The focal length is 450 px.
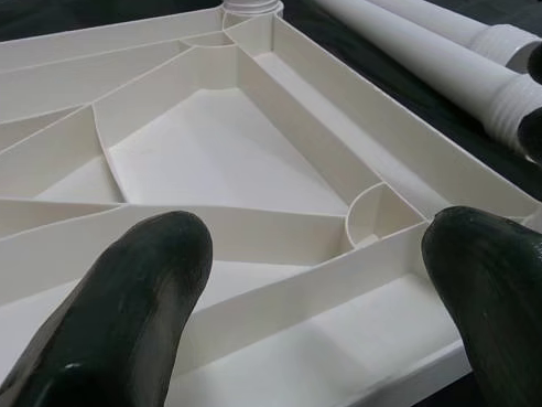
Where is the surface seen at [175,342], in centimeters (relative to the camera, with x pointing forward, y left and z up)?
(8.1, 1.7, -2.5)

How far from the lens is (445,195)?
238 millimetres

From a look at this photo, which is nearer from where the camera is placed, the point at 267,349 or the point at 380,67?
the point at 267,349

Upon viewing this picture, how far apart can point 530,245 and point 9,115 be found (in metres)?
0.32

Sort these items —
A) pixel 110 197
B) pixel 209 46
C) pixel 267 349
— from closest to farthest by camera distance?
1. pixel 267 349
2. pixel 110 197
3. pixel 209 46

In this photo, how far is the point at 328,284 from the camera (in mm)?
173

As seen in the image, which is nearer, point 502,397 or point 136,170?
point 502,397

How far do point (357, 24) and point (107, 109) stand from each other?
0.802 ft

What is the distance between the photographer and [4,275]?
0.598 feet

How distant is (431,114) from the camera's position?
0.31 m

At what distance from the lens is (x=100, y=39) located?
324 mm

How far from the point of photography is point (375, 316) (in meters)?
0.17

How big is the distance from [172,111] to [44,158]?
0.333 ft

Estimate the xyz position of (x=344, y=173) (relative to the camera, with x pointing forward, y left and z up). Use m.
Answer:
(0.247, -0.041, 0.017)

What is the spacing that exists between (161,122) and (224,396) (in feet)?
0.68

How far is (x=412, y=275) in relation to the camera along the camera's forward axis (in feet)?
0.62

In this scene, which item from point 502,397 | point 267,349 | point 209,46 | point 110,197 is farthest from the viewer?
point 209,46

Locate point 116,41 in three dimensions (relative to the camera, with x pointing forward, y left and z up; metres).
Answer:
(0.330, 0.114, 0.119)

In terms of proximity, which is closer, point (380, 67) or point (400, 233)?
point (400, 233)

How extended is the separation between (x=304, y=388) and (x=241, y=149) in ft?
0.57

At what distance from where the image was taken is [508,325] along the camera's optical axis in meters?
0.07

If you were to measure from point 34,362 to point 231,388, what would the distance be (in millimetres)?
105

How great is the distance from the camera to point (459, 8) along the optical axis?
448 mm
